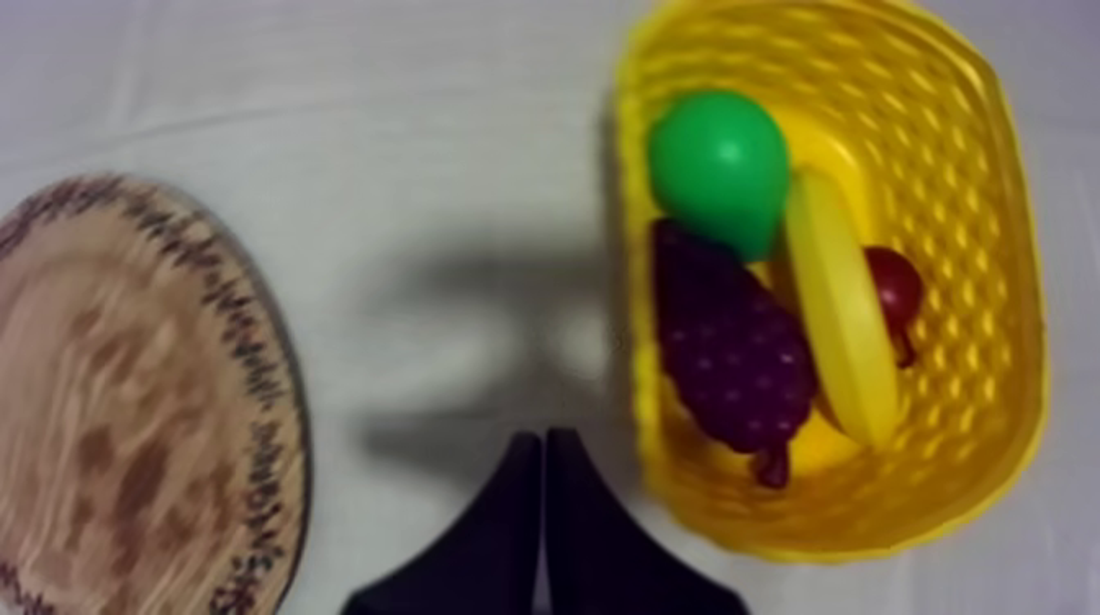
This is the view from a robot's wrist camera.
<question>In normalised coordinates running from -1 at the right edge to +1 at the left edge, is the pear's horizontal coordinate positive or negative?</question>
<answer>Negative</answer>
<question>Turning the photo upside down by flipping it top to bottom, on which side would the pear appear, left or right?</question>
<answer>Right</answer>
